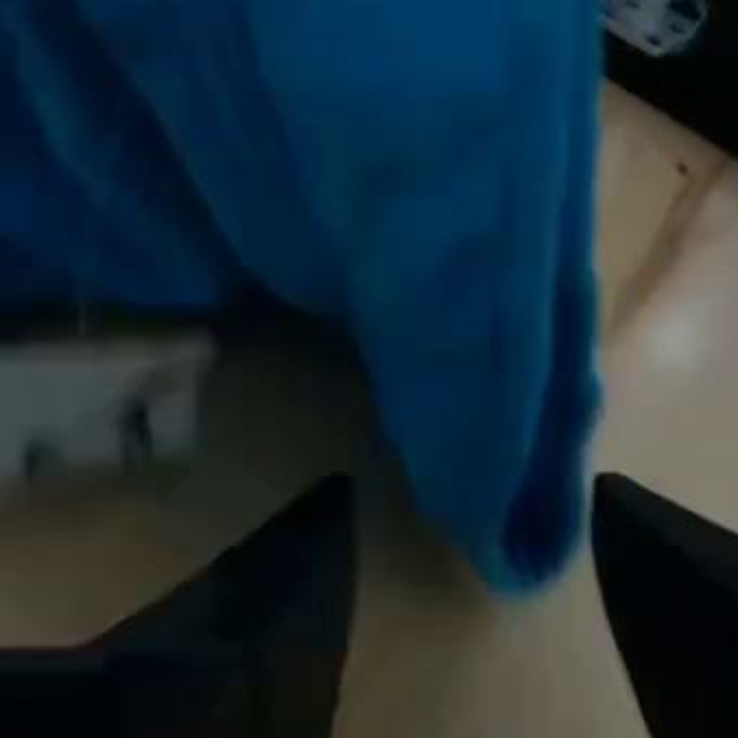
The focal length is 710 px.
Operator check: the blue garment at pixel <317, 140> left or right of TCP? left
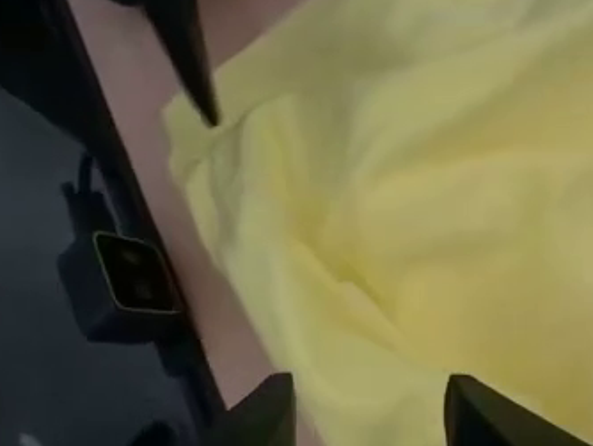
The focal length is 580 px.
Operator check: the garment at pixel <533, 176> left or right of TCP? right
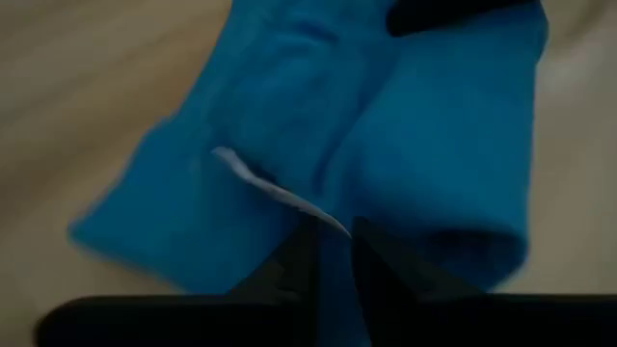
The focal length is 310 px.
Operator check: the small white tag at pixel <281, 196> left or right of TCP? left
